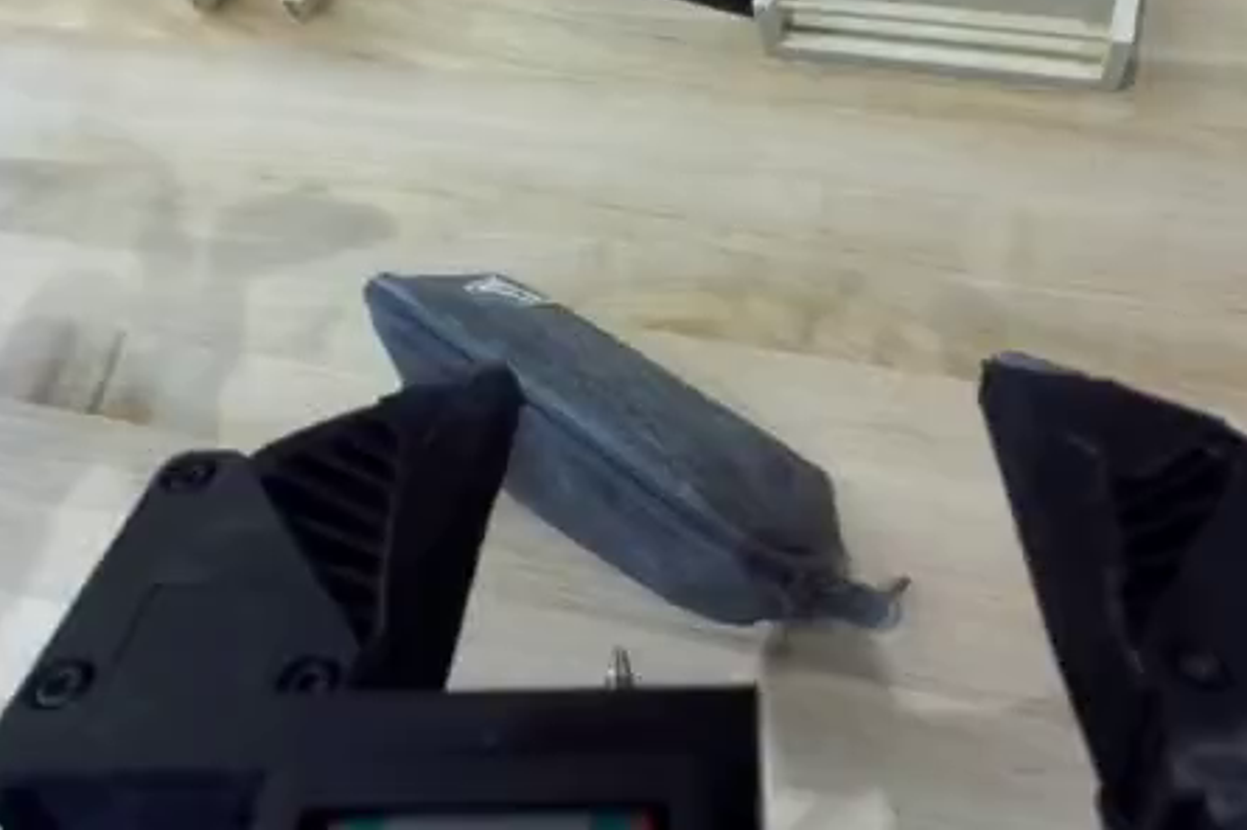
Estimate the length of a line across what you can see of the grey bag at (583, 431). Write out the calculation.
Real span ≈ 25.9 cm
Opposite edges: (366, 293), (886, 624)
Span in pixels = √((886 − 366)² + (624 − 293)²) = 616 px
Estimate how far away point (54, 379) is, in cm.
54.3
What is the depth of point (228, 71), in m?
0.604
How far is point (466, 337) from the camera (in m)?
0.405
